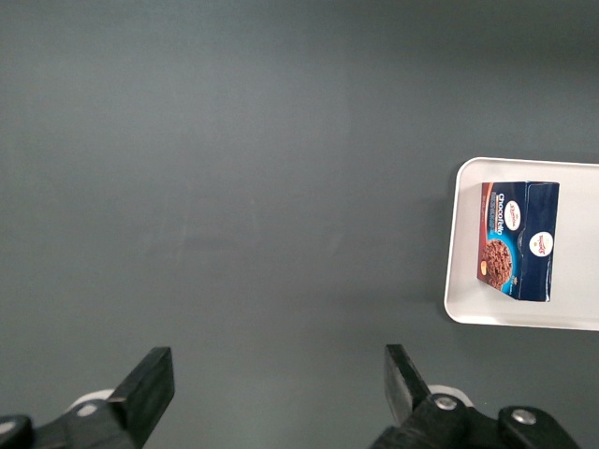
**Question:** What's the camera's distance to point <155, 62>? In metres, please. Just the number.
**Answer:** 0.554

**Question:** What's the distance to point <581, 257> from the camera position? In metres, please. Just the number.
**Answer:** 0.578

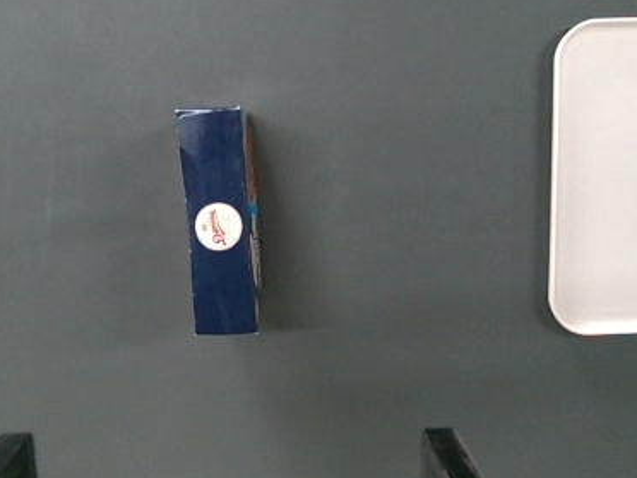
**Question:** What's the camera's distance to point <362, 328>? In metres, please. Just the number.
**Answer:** 0.585

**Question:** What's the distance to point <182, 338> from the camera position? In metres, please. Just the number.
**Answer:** 0.575

